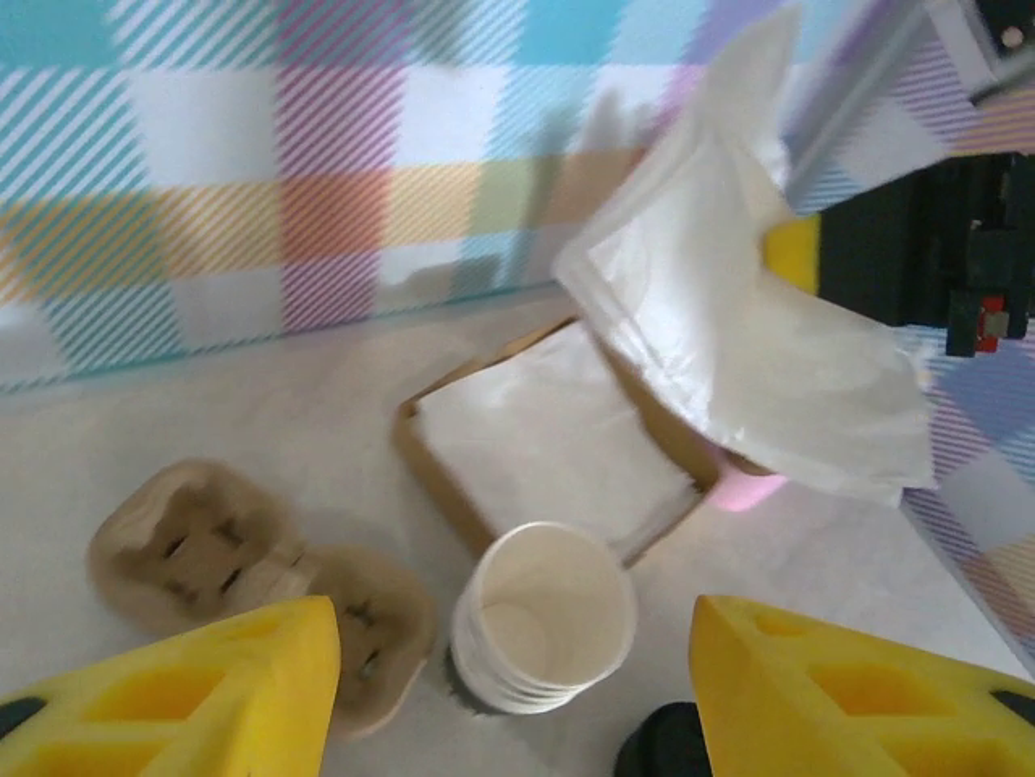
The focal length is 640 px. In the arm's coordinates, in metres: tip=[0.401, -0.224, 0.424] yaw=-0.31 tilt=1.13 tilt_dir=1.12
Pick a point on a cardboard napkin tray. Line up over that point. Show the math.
Cardboard napkin tray: pixel (424, 470)
Where the gripper would land: below the picture
Offset right in the picture ≈ 0.036 m
Offset up in the picture ≈ 0.239 m
Picture right, in the arm's axes = (cos(yaw), sin(yaw)) = (cos(-0.31), sin(-0.31)) = (0.952, -0.305)
Picture up, in the arm's axes = (-sin(yaw), cos(yaw)) = (0.305, 0.952)
Move = offset right × picture right + offset up × picture up = 0.036 × (0.952, -0.305) + 0.239 × (0.305, 0.952) = (0.107, 0.217) m
Goal = tip + move = (0.401, -0.224) + (0.107, 0.217) = (0.508, -0.007) m
Distance to move = √(0.107² + 0.217²) = 0.242 m
Lined up before moving (within 0.02 m)? 0.242 ≥ 0.02, so no
